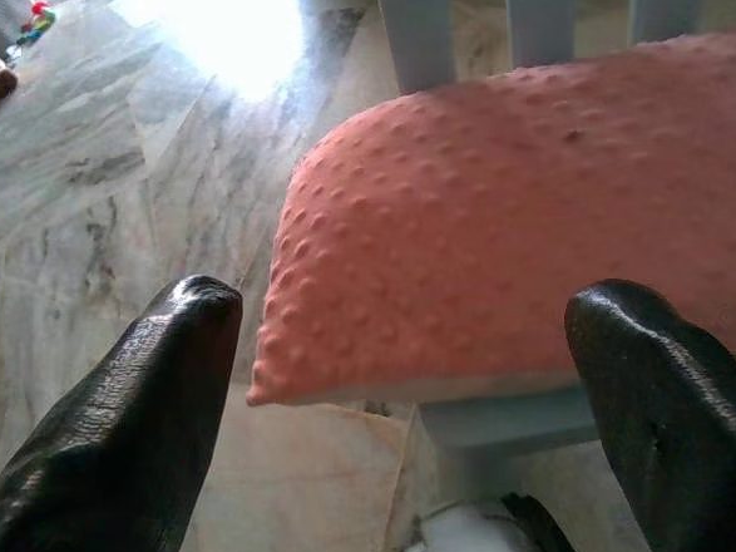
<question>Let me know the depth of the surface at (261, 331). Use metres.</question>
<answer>0.309</answer>
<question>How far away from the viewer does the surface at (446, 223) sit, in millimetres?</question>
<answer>286</answer>
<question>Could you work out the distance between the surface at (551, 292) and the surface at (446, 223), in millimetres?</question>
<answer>68</answer>
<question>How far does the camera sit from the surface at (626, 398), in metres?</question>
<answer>0.078</answer>
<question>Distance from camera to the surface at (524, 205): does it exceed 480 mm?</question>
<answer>No</answer>
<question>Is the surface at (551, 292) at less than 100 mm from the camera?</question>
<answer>No</answer>
